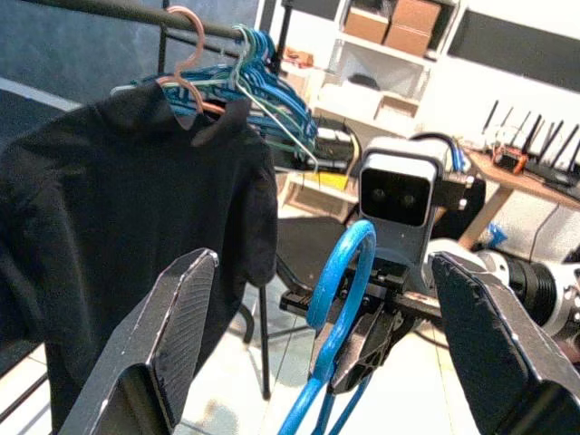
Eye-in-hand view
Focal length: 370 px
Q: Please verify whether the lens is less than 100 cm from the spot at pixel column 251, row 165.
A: yes
